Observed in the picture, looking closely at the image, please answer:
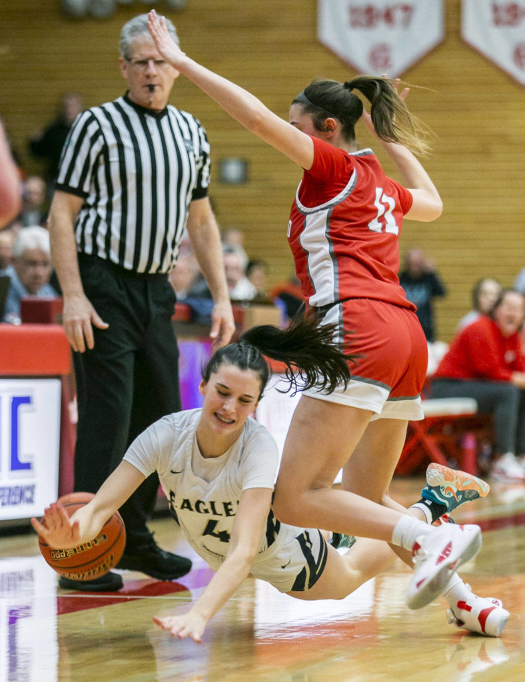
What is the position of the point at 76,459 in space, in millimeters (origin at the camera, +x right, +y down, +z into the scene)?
(-742, 473, 8008)

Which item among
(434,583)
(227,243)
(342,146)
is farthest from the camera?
(227,243)

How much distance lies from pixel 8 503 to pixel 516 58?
1655 centimetres

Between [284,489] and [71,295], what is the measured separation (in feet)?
6.63

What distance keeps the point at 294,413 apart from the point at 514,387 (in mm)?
11852

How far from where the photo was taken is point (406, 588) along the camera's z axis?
802 centimetres

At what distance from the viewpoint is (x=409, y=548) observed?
227 inches

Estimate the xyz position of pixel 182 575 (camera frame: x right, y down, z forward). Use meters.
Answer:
(-0.33, 0.97, 8.27)

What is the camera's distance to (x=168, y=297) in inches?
327

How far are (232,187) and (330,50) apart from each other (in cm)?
236

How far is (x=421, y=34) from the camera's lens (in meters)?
25.9

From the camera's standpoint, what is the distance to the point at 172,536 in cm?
1073

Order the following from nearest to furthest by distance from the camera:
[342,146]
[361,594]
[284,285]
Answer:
[342,146], [361,594], [284,285]

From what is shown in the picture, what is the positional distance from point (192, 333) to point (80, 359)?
15.3 ft

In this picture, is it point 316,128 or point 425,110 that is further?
point 425,110

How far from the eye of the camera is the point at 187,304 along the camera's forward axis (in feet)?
42.4

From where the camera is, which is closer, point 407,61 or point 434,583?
point 434,583

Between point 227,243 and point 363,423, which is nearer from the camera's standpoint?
point 363,423

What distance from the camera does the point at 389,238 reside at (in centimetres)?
635

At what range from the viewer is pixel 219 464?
21.1 feet

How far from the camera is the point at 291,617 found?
6957 mm

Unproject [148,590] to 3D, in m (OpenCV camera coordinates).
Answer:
(-0.45, 0.98, 7.90)

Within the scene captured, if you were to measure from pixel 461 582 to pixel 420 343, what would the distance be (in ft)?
2.59
